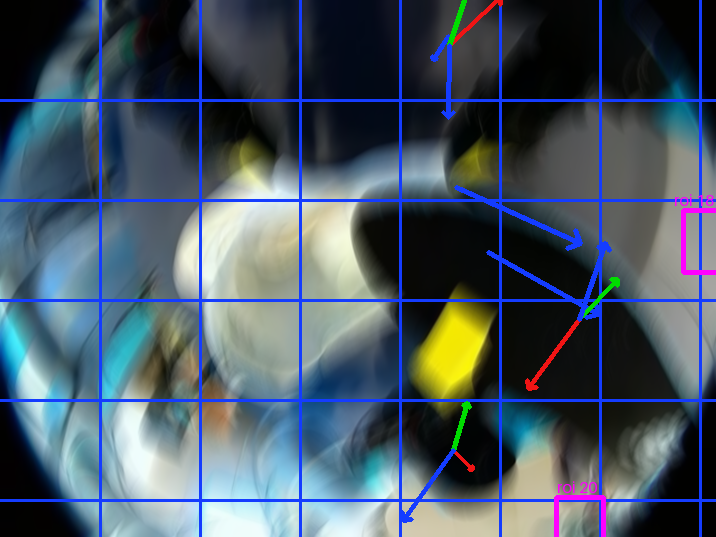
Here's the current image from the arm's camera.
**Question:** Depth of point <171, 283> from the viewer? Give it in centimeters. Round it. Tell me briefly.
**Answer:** The camera is 28 centimetres from point <171, 283>.

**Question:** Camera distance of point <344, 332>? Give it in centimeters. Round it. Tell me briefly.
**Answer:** 15 centimetres or so.

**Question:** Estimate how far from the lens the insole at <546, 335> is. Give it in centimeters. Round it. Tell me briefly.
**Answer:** Its depth is about 5 centimetres.

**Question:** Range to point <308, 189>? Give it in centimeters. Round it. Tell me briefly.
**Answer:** 14 centimetres, roughly.

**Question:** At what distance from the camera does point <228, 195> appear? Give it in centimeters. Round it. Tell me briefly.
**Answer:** Roughly 18 centimetres from the viewpoint.

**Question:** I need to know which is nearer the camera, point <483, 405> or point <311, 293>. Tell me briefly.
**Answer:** point <311, 293>

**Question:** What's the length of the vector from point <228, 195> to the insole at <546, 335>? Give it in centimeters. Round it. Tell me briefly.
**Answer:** That's roughly 23 centimetres.

